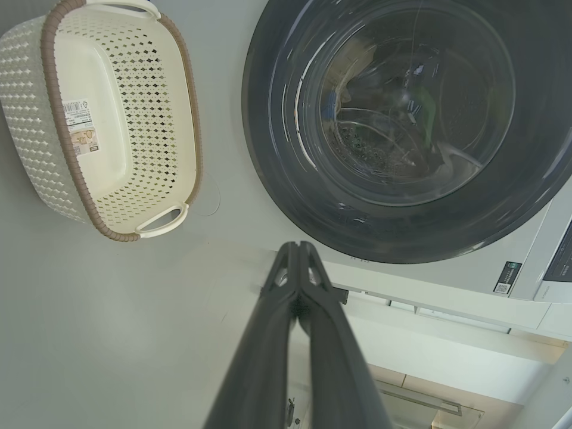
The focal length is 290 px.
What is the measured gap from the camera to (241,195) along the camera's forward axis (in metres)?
0.57

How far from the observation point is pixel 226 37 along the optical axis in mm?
460

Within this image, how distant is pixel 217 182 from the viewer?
0.56m

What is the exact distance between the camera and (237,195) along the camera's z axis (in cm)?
56.6

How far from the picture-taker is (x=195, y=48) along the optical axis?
46.9cm

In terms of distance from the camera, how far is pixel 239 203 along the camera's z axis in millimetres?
571

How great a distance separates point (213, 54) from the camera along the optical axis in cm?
47.2

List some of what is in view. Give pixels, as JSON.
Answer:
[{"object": "door", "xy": [558, 179]}, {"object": "basket", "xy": [28, 137]}]
